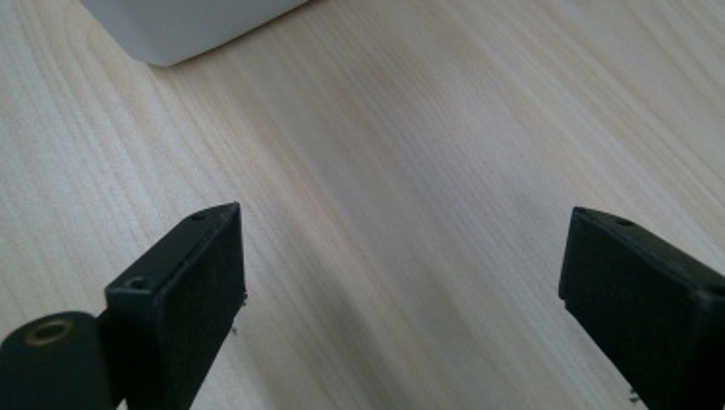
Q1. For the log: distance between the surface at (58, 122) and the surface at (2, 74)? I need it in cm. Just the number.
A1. 2.9

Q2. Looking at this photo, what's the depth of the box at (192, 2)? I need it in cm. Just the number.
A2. 12.2

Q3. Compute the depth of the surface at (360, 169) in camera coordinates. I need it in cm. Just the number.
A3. 14.5

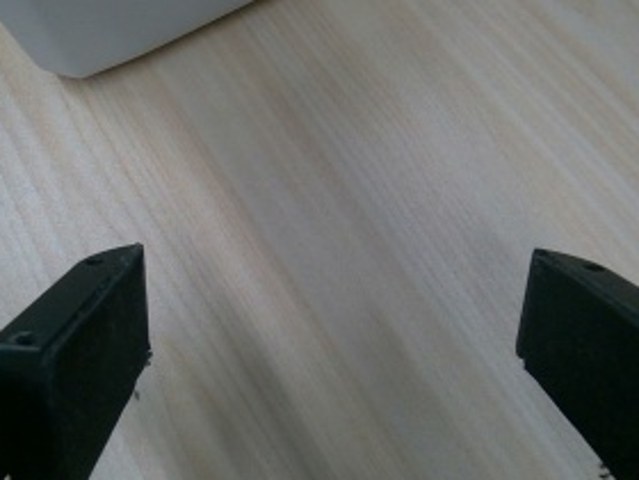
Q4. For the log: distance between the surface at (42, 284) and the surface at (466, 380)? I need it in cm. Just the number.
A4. 11.6

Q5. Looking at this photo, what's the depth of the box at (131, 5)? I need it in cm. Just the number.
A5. 12.1

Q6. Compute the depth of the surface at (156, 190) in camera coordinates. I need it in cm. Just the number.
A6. 13.7

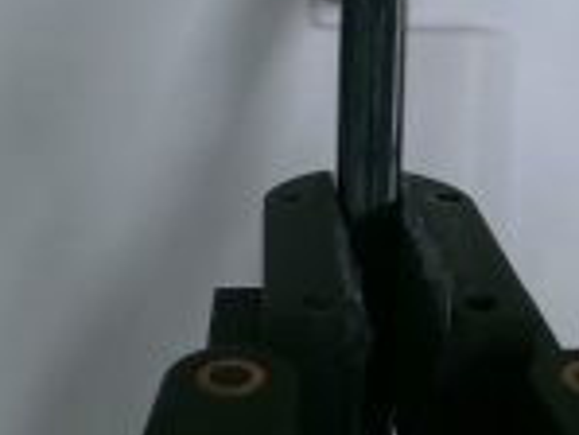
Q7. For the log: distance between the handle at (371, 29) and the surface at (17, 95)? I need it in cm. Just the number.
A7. 9.5

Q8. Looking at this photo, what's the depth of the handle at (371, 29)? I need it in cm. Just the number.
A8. 9.6

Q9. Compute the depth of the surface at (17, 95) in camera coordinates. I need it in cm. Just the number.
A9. 16.7

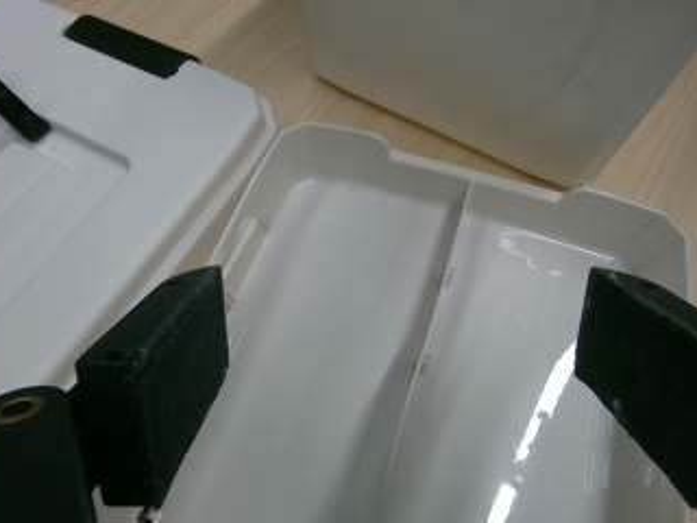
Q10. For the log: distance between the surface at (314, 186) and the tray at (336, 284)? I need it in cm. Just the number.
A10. 5.3

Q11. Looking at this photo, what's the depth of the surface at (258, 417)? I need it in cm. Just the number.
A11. 17.9

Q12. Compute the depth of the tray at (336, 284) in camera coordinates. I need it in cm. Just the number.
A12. 20.3

